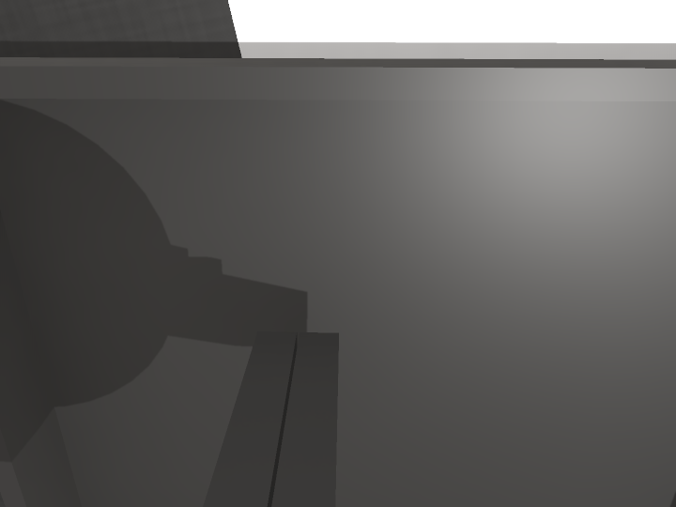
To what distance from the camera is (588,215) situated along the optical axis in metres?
0.133

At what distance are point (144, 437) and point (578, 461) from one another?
0.139 metres

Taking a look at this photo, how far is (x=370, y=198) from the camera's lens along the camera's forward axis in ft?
0.434

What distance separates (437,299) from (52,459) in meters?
0.127

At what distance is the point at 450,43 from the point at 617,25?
0.123ft

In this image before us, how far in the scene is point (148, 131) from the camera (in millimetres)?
126

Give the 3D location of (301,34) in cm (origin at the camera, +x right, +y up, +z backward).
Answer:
(-0.8, 5.0, -12.0)

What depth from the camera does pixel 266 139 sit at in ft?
0.416

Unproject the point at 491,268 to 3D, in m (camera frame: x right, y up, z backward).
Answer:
(0.041, -0.004, -0.140)

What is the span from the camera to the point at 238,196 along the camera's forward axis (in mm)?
133

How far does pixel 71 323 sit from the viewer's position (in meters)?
0.149

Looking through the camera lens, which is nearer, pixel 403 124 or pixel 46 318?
pixel 403 124

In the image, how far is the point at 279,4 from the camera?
11.8 cm

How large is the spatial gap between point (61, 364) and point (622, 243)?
16.1cm

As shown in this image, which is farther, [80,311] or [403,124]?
[80,311]

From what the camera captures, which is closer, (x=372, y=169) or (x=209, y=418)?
(x=372, y=169)

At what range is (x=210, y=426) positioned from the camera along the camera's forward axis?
0.163 metres
